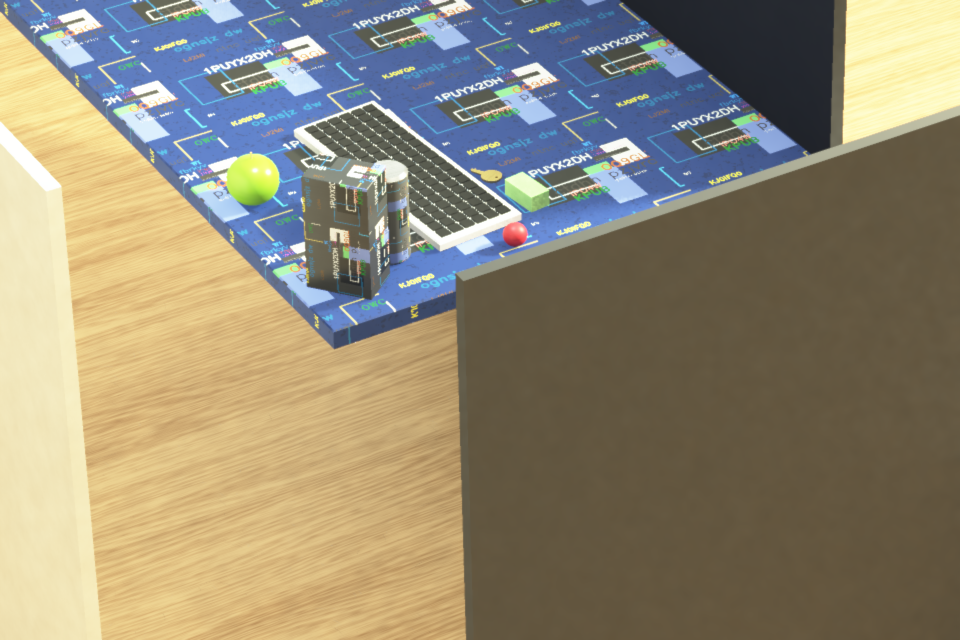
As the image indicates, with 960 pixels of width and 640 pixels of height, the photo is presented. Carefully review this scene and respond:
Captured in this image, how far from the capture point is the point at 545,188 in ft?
18.78

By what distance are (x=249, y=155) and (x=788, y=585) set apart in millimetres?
916

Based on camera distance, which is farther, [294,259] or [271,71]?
[271,71]

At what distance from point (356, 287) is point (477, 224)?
21.5 cm

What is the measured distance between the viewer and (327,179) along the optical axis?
5.48 m

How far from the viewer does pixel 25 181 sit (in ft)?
17.05

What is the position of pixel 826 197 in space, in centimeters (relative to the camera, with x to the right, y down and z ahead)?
(42.7, -15.1, 530.4)

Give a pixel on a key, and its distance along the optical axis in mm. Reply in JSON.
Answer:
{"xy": [488, 175], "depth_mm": 5791}

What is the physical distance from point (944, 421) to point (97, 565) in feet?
4.49

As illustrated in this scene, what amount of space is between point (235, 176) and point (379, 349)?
1071 millimetres

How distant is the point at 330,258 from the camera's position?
5.54 meters

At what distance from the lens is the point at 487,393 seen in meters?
5.17

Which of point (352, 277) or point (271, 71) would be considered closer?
point (352, 277)

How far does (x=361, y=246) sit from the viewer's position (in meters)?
5.51

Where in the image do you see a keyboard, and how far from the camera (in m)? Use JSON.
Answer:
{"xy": [432, 175], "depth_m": 5.773}

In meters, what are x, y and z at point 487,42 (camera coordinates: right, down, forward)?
(0.011, -0.393, 6.093)

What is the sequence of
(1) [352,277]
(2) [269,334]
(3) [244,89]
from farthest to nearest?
(2) [269,334], (3) [244,89], (1) [352,277]

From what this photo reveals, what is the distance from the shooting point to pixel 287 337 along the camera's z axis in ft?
22.23

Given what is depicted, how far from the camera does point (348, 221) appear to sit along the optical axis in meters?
5.50
